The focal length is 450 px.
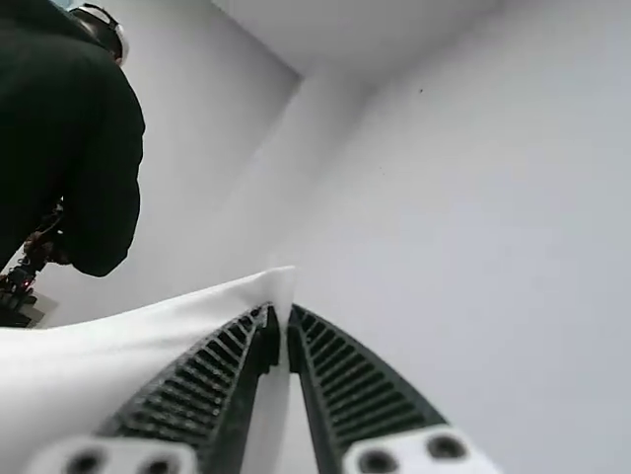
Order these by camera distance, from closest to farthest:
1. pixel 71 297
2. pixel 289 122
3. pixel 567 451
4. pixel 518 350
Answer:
pixel 567 451, pixel 518 350, pixel 71 297, pixel 289 122

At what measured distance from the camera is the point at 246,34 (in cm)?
185.1

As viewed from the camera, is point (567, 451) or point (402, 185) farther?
point (402, 185)

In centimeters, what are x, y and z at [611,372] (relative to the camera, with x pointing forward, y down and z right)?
(49.7, 15.7, 33.6)

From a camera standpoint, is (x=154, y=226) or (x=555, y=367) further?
(x=154, y=226)

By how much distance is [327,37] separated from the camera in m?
1.68

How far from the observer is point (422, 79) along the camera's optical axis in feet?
4.58

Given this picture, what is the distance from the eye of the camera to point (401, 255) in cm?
97.0

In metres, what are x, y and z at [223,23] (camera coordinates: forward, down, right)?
(1.822, -0.839, -0.348)

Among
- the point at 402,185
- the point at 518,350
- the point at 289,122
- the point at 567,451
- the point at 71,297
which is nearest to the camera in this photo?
the point at 567,451

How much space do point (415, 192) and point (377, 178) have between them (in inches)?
8.84

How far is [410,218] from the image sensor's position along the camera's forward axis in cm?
101.9

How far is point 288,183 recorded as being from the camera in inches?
70.09

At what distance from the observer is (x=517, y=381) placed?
58.9 centimetres

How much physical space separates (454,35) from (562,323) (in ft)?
3.57

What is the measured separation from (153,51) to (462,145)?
1.26 meters

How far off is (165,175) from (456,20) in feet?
3.75

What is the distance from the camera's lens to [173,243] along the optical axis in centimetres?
171.0

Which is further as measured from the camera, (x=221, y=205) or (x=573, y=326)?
(x=221, y=205)

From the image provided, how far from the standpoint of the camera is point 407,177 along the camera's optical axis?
1130mm

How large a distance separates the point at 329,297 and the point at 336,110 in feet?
3.25

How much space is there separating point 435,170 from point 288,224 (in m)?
0.80

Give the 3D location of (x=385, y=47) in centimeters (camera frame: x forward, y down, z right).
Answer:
(159.1, -64.6, 27.2)
